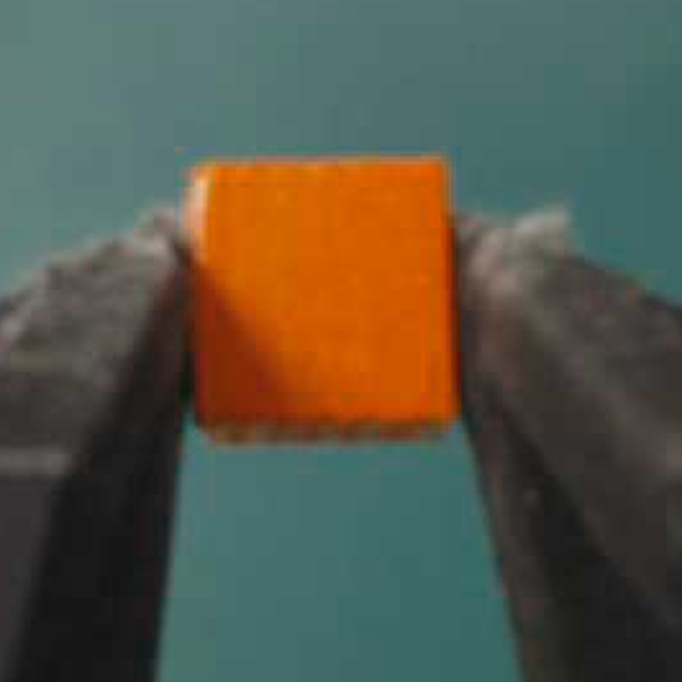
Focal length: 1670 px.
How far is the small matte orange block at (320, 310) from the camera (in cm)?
14.1
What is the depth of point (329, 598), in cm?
31.5
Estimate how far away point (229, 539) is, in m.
0.32
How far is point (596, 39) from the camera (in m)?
0.35
